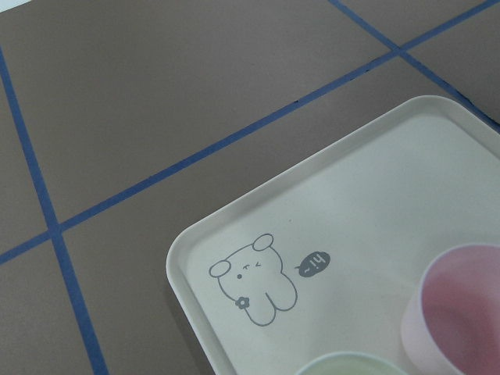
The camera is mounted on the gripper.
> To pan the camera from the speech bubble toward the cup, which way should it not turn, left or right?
left
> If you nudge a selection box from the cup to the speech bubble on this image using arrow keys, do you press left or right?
left
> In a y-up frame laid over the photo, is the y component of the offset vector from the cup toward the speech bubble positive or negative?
positive
